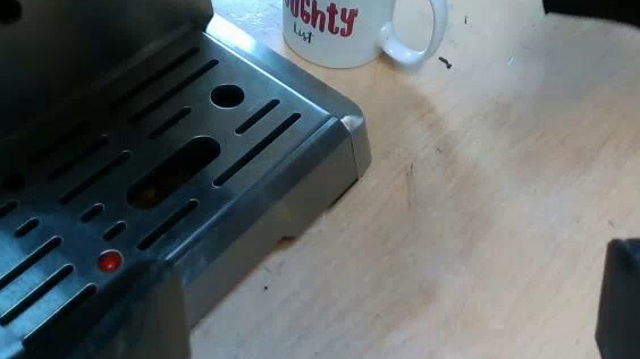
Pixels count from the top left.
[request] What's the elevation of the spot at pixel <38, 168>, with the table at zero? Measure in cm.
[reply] approx. 5.6 centimeters
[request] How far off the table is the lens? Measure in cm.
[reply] approx. 34.4 centimeters
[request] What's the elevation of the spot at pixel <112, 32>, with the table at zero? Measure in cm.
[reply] approx. 8.6 centimeters
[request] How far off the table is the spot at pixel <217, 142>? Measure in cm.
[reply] approx. 5.7 centimeters
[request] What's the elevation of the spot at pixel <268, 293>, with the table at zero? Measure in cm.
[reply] approx. 0.0 centimeters
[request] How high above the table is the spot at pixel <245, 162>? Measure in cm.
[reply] approx. 5.5 centimeters
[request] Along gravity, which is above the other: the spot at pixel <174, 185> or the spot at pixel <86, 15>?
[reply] the spot at pixel <86, 15>
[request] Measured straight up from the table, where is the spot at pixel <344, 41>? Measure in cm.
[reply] approx. 2.9 centimeters
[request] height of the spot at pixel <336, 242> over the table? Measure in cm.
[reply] approx. 0.0 centimeters
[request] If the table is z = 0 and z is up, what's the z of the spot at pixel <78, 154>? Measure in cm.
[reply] approx. 5.7 centimeters
